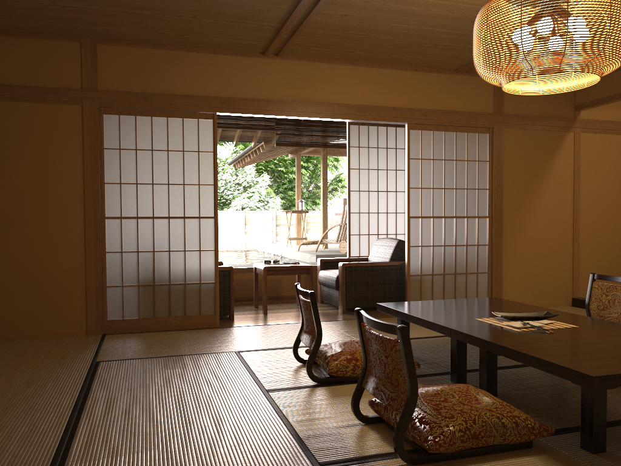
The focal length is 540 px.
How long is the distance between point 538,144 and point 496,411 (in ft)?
14.3

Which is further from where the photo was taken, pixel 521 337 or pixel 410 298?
pixel 410 298

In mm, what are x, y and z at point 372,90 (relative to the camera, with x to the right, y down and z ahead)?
(607, -1494, 5250)

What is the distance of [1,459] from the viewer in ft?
7.08

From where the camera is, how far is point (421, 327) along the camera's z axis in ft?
15.8

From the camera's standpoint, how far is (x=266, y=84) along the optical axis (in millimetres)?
4944

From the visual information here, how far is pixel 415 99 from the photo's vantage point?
5.39 m

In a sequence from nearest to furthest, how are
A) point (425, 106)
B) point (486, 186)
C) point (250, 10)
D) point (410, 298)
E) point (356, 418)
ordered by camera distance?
point (356, 418) → point (250, 10) → point (425, 106) → point (410, 298) → point (486, 186)

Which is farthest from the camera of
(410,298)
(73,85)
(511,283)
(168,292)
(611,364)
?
(410,298)

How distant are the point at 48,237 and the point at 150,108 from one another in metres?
1.38

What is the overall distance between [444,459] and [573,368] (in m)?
0.63

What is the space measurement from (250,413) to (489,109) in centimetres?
432

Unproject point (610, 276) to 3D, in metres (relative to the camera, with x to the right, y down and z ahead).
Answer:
(2.24, 0.25, 4.01)

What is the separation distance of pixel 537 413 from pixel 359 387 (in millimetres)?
915

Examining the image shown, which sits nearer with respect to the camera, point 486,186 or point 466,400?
point 466,400

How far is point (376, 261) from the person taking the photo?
619 centimetres

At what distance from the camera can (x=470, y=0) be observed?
3790mm

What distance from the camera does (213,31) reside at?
4.36 metres

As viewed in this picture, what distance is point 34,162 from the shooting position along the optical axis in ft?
14.5

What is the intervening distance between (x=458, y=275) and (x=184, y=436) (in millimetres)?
7176

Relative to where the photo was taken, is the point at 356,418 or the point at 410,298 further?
the point at 410,298

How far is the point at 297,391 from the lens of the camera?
3007 millimetres

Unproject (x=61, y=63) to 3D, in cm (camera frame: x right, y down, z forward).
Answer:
(-206, -149, 444)
